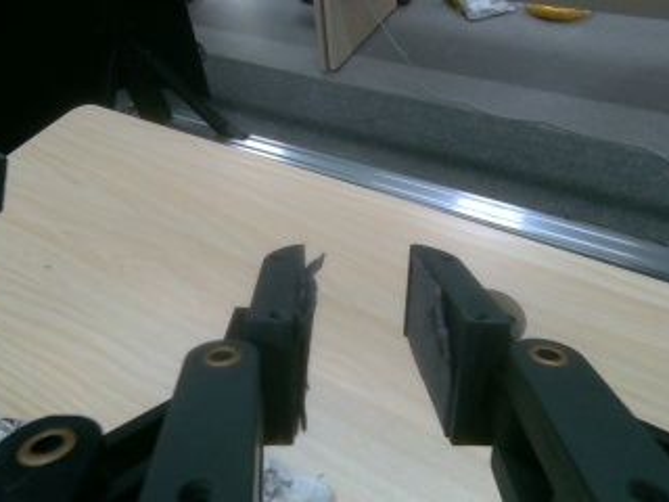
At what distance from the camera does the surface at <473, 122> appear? That's 143.1 centimetres.
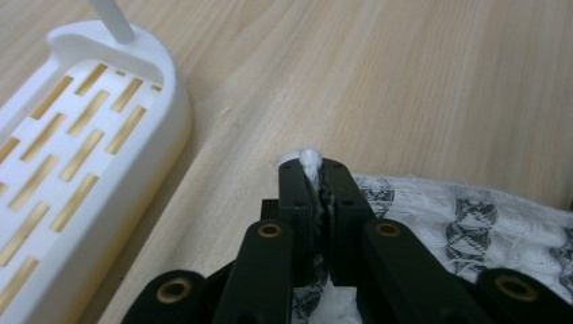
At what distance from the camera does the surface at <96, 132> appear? That's 11.0 centimetres.
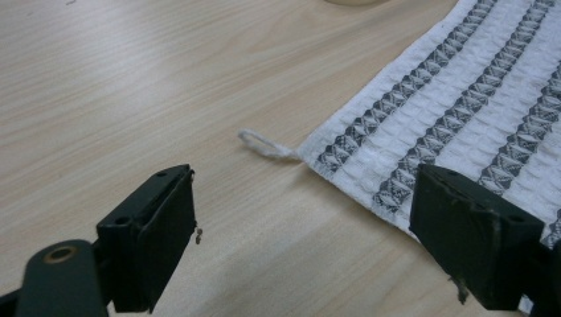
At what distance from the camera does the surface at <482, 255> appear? That's 6.6 centimetres.
